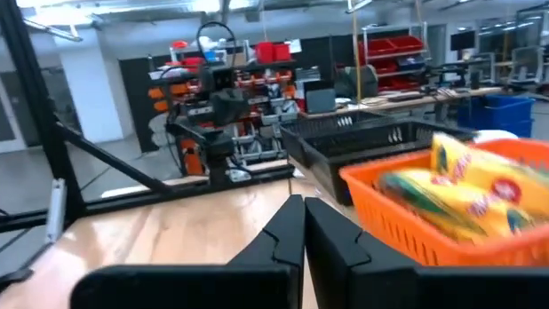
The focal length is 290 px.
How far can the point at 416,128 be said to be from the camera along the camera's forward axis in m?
0.362

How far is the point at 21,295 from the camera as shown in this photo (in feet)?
1.474

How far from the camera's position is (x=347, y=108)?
2413 millimetres

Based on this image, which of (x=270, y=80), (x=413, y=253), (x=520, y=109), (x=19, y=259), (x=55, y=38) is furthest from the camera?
(x=55, y=38)

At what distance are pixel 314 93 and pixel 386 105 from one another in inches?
24.95

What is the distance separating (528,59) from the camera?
457.0 cm

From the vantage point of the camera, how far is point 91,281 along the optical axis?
0.110ft

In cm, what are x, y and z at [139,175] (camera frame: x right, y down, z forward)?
(-34.8, 5.4, 73.6)

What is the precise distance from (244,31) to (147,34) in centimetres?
142.8

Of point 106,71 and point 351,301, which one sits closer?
point 351,301

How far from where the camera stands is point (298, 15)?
174.83 inches

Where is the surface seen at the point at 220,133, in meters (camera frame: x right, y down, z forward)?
(-0.141, -0.055, 0.752)

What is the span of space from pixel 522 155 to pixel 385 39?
496.5 cm

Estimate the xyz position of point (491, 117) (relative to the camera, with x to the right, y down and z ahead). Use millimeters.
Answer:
(1993, -338, 2605)

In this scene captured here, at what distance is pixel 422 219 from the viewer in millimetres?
183

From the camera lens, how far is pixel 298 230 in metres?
0.073

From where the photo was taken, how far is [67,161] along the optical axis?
0.687m

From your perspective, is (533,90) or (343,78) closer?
(343,78)

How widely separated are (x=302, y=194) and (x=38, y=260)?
1.816ft

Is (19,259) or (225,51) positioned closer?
(19,259)

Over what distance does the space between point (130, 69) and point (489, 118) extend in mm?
4011

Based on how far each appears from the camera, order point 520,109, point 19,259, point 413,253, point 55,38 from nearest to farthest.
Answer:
1. point 413,253
2. point 19,259
3. point 520,109
4. point 55,38

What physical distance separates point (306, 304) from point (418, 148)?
0.231 meters
